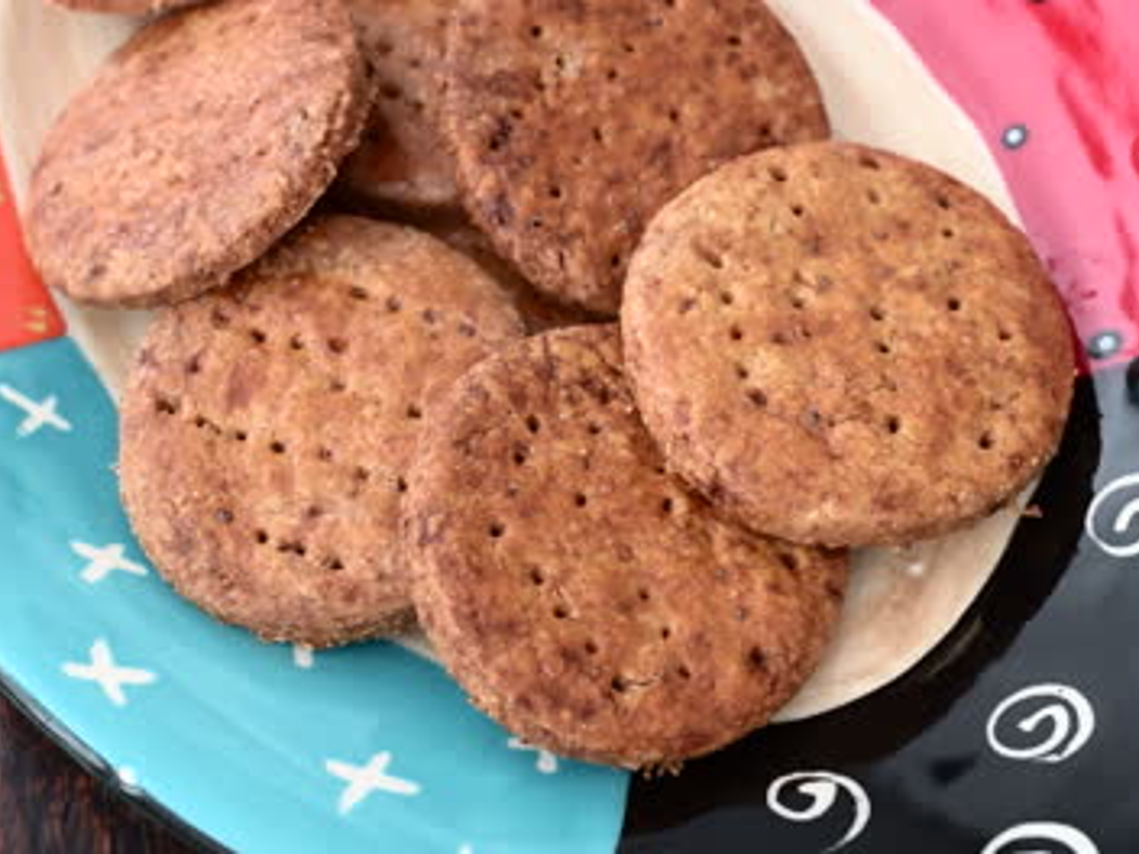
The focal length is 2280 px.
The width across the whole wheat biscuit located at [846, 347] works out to sixty-five millimetres.
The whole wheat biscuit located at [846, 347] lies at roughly three hundred twenty-five millimetres from the camera.
